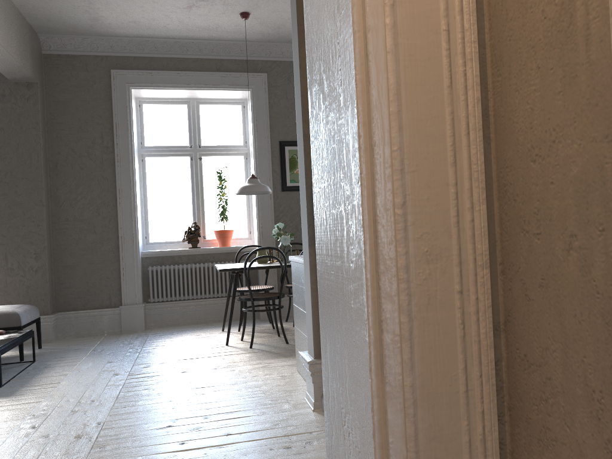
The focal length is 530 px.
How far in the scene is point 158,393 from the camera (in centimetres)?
353

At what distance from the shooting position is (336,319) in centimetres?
108

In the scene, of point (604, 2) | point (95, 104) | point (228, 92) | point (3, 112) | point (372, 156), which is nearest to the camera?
point (604, 2)

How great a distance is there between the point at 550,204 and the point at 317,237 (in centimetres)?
55

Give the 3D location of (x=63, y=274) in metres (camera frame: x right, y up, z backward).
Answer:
(-2.93, -0.49, -5.84)

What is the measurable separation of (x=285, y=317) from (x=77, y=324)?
7.63 feet

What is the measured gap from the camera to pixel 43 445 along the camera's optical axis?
2.71m

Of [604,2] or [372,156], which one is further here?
[372,156]

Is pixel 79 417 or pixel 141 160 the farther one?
pixel 141 160

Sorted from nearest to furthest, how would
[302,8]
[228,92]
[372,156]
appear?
[372,156] → [302,8] → [228,92]

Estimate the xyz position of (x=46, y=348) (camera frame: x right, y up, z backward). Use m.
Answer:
(-2.81, -1.19, -5.28)

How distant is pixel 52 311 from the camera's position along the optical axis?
18.8ft

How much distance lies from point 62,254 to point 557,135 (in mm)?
6045

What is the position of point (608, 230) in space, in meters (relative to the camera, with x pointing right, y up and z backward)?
(0.36, 0.00, -0.69)

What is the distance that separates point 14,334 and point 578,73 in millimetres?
4874

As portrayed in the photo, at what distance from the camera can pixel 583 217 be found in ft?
2.40

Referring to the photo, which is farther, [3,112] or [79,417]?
[3,112]

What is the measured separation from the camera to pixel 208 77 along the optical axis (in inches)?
245

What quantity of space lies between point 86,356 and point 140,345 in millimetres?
522

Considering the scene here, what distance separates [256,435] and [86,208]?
417 centimetres

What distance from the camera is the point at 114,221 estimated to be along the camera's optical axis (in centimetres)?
598

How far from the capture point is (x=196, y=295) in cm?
632

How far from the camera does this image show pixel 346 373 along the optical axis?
3.35 feet
